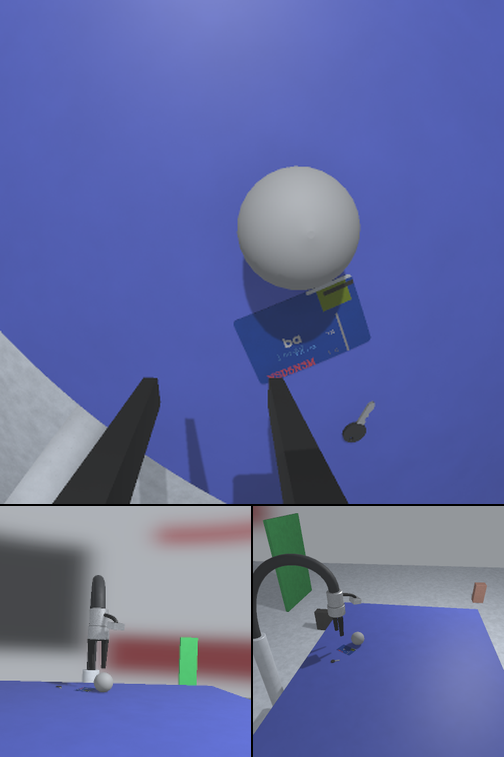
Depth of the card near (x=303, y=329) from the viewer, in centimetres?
roughly 22.7 cm
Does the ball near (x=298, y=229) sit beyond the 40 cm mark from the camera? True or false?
false
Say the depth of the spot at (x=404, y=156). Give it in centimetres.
roughly 21.1 cm
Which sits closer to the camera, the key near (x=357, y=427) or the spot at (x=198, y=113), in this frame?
the spot at (x=198, y=113)
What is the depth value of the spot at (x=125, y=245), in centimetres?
roughly 21.4 cm
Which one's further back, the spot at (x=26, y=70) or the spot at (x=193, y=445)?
the spot at (x=193, y=445)
